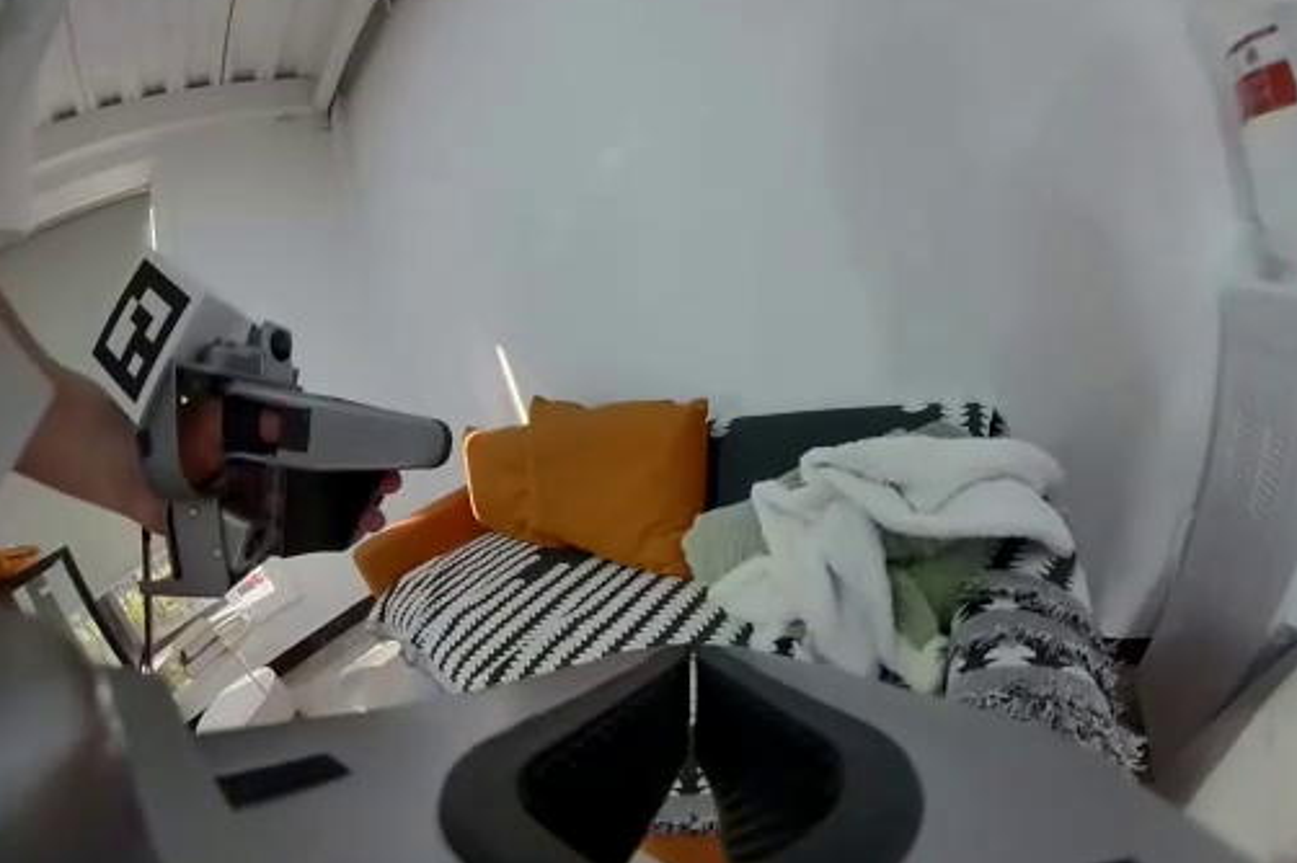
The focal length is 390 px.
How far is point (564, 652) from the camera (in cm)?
63.8
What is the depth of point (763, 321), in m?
0.727
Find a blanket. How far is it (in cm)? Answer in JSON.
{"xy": [822, 520], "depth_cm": 48.2}
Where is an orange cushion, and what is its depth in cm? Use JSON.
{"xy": [616, 471], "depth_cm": 81.7}
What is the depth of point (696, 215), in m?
0.708
